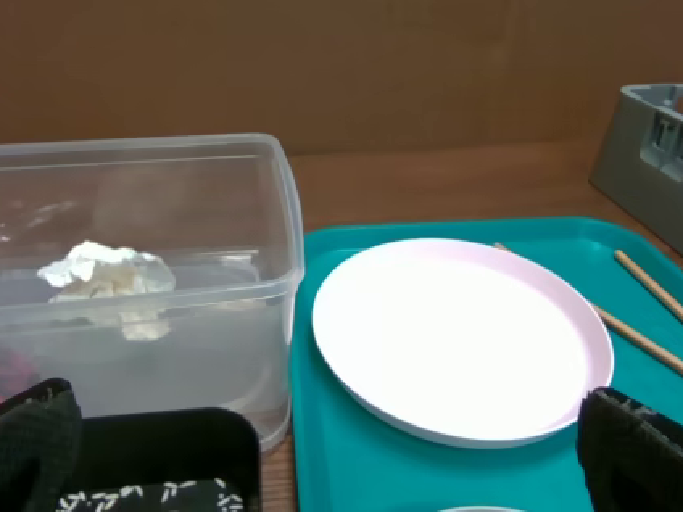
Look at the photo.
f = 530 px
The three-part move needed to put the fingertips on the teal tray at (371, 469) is 0.8in to the right, 6.2in down and 4.5in forward.
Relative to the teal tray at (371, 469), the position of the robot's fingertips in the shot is higher.
